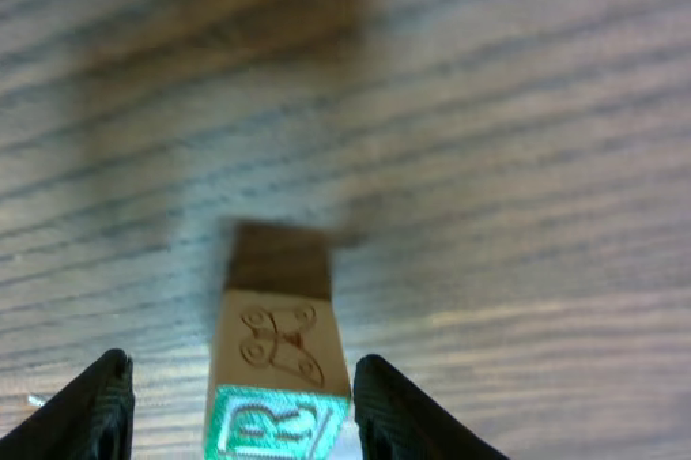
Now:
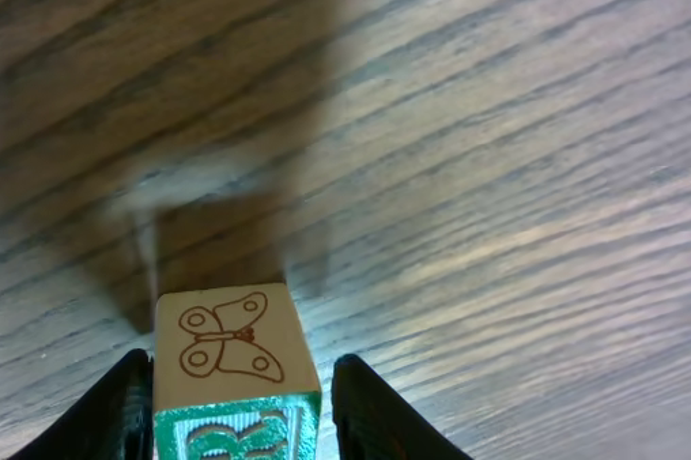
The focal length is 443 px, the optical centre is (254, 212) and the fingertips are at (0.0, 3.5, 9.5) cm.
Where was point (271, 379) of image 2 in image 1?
[313, 381]
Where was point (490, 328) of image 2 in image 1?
[495, 379]
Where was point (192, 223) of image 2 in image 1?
[268, 237]
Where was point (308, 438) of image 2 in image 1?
[331, 434]
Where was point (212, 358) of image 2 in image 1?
[266, 352]
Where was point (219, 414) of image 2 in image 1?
[264, 398]
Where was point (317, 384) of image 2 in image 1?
[349, 393]
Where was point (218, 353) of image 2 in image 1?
[271, 349]
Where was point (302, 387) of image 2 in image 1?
[337, 393]
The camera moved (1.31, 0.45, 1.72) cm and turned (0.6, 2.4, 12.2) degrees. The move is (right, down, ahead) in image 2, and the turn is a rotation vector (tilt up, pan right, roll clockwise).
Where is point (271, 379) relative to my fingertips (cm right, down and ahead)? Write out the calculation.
In image 1: (313, 381)
Lens distortion: small
Corrected for the turn = (313, 381) rotated by (-0.6, -2.4, -12.2) degrees = (329, 371)
Parallax in x = 329 − 271 = 58 px
Pixels from centre = 329 − 254 = 75 px
Depth = (focal length × move right − pixels from centre × move ahead) ÷ parallax = (443 × 1.31 − 75 × 1.72) ÷ 58 = (580.33 − 129) ÷ 58 = 451.33 ÷ 58 = 7.8 cm
Right of the camera = (x − centre x) × depth ÷ focal length = (271 − 254) × 7.8 ÷ 443 = 0.3 cm
Down from the camera = (y − centre y) × depth ÷ focal length = (379 − 212) × 7.8 ÷ 443 = 2.9 cm
Offset = (right, down, depth) − fingertips = (0.3, 2.9, 7.8) − (0.0, 3.5, 9.5) = (0.3, -0.6, -1.7) cm
Between the fingers? maybe
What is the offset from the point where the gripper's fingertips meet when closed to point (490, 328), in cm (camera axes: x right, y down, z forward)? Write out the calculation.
In image 1: (495, 379)
Lens distortion: small
Corrected for the turn = (495, 379) rotated by (-0.6, -2.4, -12.2) degrees = (502, 329)
Parallax in x = 502 − 490 = 12 px
Pixels from centre = 502 − 254 = 248 px
Depth = (focal length × move right − pixels from centre × move ahead) ÷ parallax = (443 × 1.31 − 248 × 1.72) ÷ 12 = (580.33 − 426.56) ÷ 12 = 153.77 ÷ 12 = 12.8 cm
Right of the camera = (x − centre x) × depth ÷ focal length = (490 − 254) × 12.8 ÷ 443 = 6.8 cm
Down from the camera = (y − centre y) × depth ÷ focal length = (328 − 212) × 12.8 ÷ 443 = 3.4 cm
Offset = (right, down, depth) − fingertips = (6.8, 3.4, 12.8) − (0.0, 3.5, 9.5) = (6.8, -0.1, 3.3) cm
Between the fingers? no
